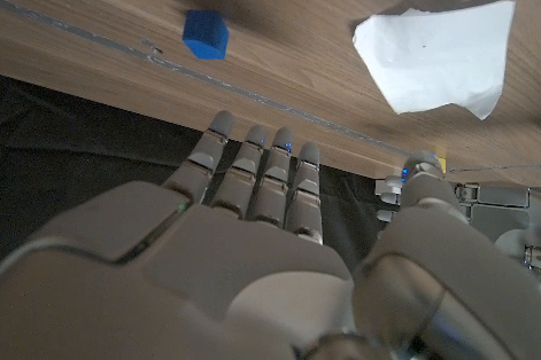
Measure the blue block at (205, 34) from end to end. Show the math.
Real size ~ 3.6 cm
Edges: (183, 34), (229, 34)
Size in pixels = 229 - 183 = 46 px
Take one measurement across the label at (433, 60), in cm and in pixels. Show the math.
Real size ~ 11.2 cm
Edges: (362, 60), (505, 60)
Size in pixels = 505 - 362 = 143 px
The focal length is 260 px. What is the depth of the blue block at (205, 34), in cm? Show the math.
Depth = focal length * real size / size in pixels = 260 * 3.6 / 46 = 20.3 cm
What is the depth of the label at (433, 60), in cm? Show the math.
Depth = focal length * real size / size in pixels = 260 * 11.2 / 143 = 20.4 cm
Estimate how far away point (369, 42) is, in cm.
19.9
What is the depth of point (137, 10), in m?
0.214
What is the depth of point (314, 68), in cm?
25.9
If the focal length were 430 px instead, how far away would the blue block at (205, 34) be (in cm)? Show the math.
Depth = focal length * real size / size in pixels = 430 * 3.6 / 46 = 33.7 cm
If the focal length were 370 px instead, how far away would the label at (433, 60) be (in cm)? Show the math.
Depth = focal length * real size / size in pixels = 370 * 11.2 / 143 = 29.0 cm
